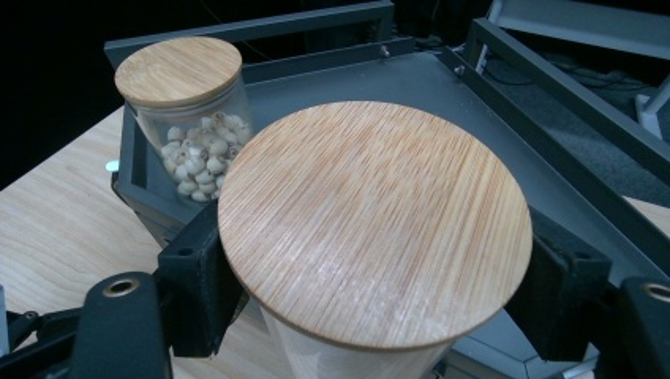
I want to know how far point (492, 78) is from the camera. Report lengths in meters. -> 1.674 m from the camera.
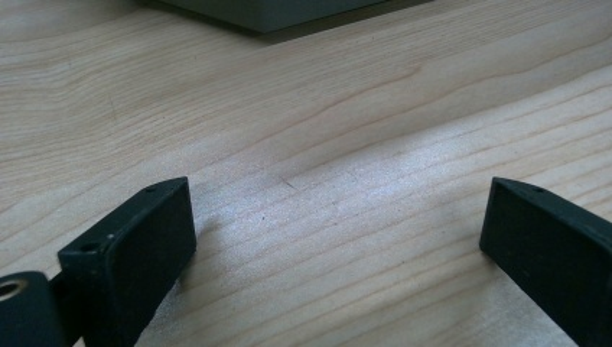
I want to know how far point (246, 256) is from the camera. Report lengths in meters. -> 0.095 m from the camera.
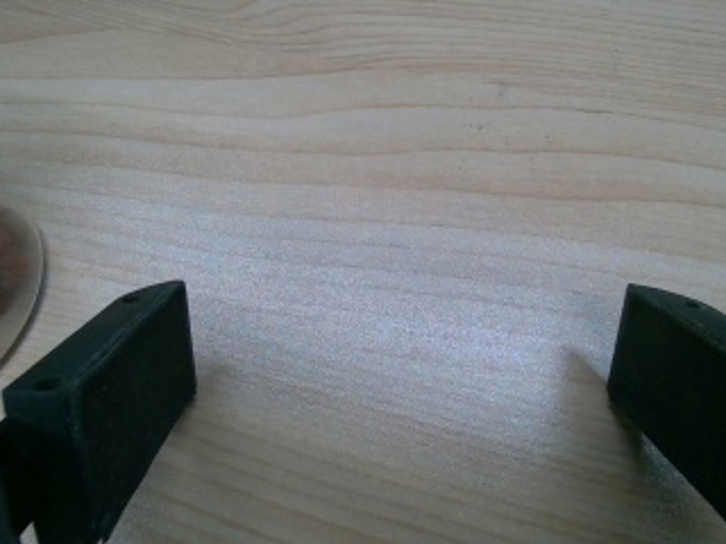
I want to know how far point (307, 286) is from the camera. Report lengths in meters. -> 0.112 m from the camera.
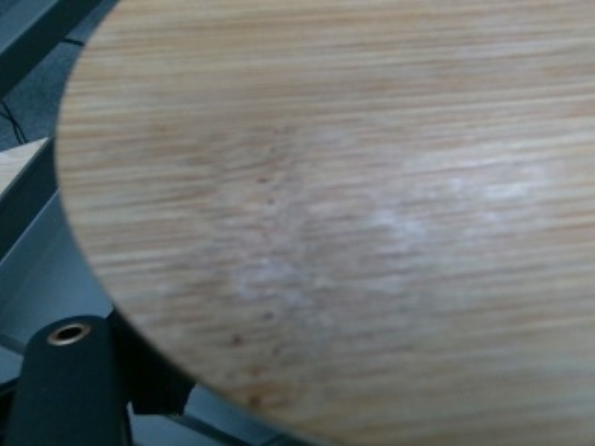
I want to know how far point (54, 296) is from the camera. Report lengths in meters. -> 0.154 m from the camera.
